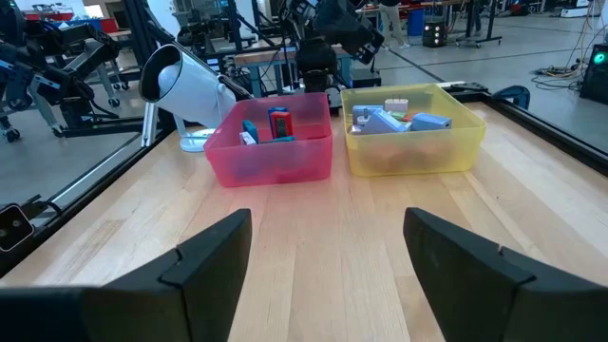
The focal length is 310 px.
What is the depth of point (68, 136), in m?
0.779
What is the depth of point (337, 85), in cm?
71.9
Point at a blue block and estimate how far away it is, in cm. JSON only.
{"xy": [425, 122], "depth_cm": 48.6}
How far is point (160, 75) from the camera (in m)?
0.547
